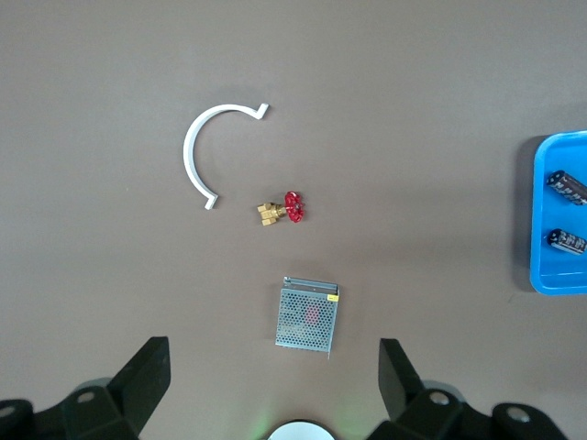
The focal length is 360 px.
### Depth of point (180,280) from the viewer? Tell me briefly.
Looking through the camera, point (180,280) is about 66.0 cm away.

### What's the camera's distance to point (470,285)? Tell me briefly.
Point (470,285) is at a depth of 62.4 cm.

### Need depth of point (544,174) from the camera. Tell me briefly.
Point (544,174) has a depth from the camera of 57.3 cm.

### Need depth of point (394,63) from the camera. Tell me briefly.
The camera sees point (394,63) at a depth of 55.7 cm.

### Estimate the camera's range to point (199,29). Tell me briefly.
The image puts point (199,29) at a depth of 56.7 cm.

